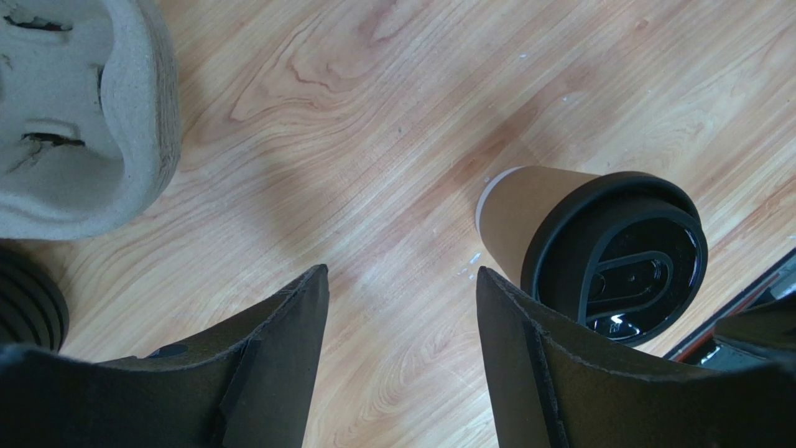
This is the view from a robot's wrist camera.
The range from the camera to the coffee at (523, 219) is 187 mm.
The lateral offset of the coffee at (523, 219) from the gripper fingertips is 56 mm right.
